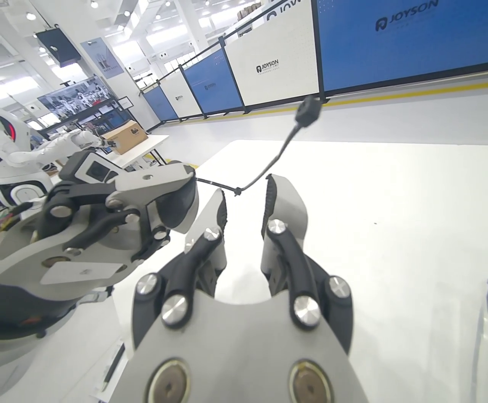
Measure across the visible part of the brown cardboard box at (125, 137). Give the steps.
Physical size ≈ 19.9 cm
Endpoints: (119, 127), (132, 147)
Size in pixels = √((132 - 119)² + (147 - 127)²) = 24 px
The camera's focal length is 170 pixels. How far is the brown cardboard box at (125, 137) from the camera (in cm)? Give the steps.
Depth = focal length × physical size / size in pixels = 170 × 19.9 / 24 = 141.0 cm
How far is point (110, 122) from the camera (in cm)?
362.6
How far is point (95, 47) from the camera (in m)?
3.849
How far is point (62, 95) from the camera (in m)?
3.626
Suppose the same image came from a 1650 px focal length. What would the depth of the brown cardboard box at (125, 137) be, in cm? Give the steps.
Depth = focal length × physical size / size in pixels = 1650 × 19.9 / 24 = 1368.1 cm
